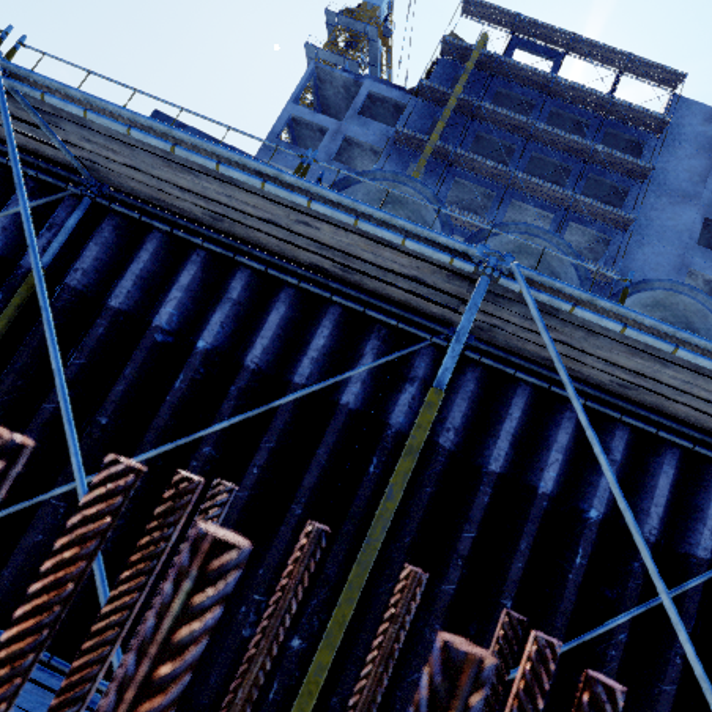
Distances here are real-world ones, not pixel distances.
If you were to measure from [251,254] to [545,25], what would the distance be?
1553 inches

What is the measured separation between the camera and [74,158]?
509 cm

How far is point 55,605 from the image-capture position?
0.41 meters

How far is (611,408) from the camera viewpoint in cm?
467

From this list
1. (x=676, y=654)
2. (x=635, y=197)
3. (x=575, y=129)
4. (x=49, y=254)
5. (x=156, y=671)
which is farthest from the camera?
(x=575, y=129)

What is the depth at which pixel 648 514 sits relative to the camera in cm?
429

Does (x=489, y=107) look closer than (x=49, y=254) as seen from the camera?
No

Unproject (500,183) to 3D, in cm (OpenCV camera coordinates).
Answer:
(951, -1116, 3293)

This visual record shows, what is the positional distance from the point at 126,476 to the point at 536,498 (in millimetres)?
4516

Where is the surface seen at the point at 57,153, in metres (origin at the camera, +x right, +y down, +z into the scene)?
(-2.80, -1.90, 5.18)

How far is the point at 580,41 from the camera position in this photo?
114 ft

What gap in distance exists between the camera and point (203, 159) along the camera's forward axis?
3.69m

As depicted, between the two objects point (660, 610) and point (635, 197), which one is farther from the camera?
point (635, 197)

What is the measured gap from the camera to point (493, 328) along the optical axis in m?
4.35

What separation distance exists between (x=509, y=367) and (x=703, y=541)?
2.32 m

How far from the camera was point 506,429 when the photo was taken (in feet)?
15.1

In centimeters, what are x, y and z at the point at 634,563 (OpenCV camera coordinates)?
(247, 184, 416)

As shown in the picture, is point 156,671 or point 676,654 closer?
point 156,671

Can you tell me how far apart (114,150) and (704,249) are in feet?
119

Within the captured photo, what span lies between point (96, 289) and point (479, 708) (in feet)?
19.2

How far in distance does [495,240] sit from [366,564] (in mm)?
4389

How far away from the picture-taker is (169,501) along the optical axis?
571 mm

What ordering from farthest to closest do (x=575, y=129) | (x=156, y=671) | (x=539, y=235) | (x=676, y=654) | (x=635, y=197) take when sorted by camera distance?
(x=575, y=129)
(x=635, y=197)
(x=539, y=235)
(x=676, y=654)
(x=156, y=671)
